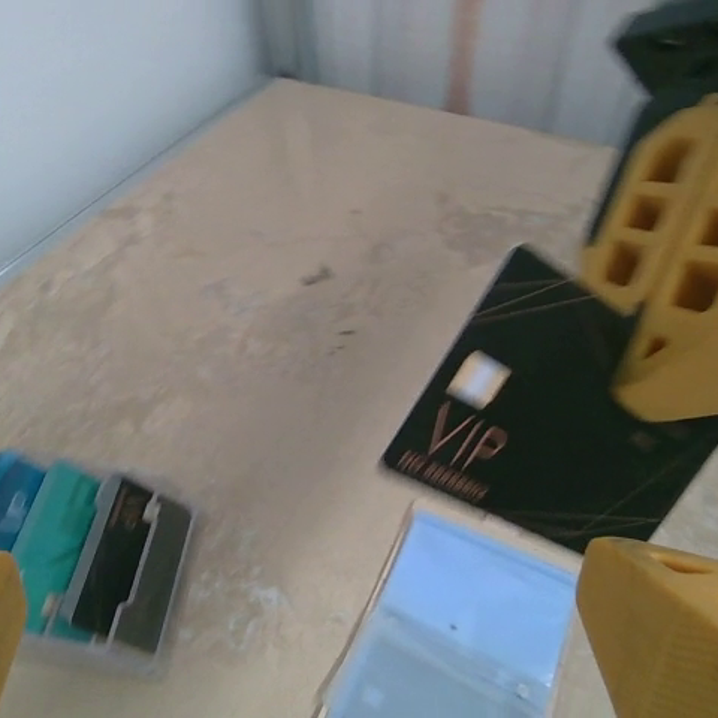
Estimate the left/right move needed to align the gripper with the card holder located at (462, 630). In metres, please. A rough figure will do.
Right: 0.09 metres
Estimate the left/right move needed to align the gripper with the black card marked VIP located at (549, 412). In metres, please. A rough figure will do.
Right: 0.06 metres
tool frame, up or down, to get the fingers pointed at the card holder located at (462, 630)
Down
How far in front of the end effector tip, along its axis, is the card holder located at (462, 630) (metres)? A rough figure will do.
0.15 metres
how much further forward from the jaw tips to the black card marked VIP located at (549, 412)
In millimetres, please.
41 millimetres
